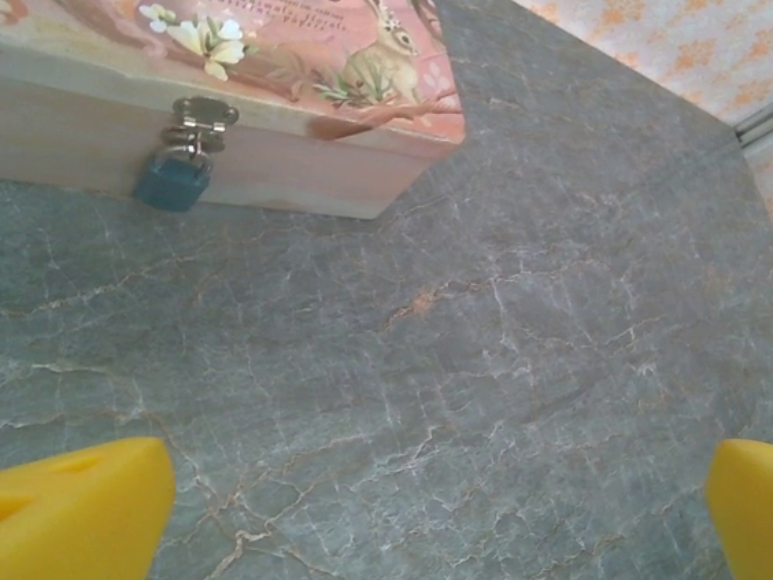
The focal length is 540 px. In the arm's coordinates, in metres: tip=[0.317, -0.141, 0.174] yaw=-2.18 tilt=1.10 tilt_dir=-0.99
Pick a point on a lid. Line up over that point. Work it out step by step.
Lid: at (311, 30)
Spot straight below the gripper: (199, 522)
Gap right in the image ~ -0.013 m (measured parallel to the ground, though from here the point appears right of the landing spot)
Gap up in the image ~ 0.187 m
Image right, in the arm's axes = (cos(yaw), sin(yaw)) = (cos(-2.18), sin(-2.18)) = (-0.572, -0.820)
Image up, in the arm's axes = (-sin(yaw), cos(yaw)) = (0.820, -0.572)
Move = gap right * image right + gap up * image up = -0.013 * (-0.572, -0.820) + 0.187 * (0.820, -0.572) = (0.161, -0.096) m
Target = tip + move = (0.317, -0.141) + (0.161, -0.096) = (0.478, -0.237) m
Length of the move = sqrt(0.161**2 + (-0.096)**2) = 0.187 m
Lined up before the move (within 0.02 m)? 0.187 >= 0.02, so no
